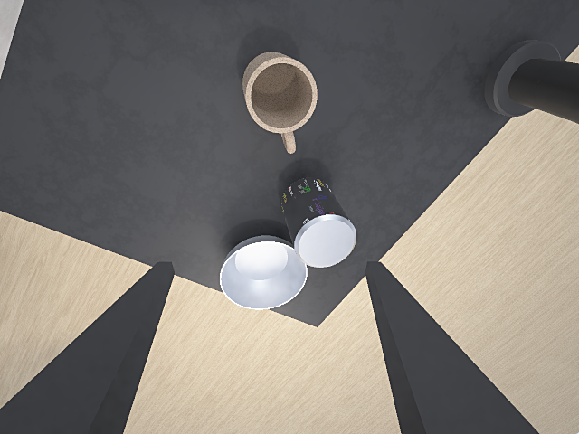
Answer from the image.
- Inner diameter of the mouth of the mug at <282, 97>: 0.061m
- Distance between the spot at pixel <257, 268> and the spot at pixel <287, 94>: 0.262m
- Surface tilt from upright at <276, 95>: 90°
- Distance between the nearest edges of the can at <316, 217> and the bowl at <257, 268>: 0.018m
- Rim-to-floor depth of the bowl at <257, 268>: 0.041m
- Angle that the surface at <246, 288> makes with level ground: 54°
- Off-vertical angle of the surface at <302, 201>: 0°
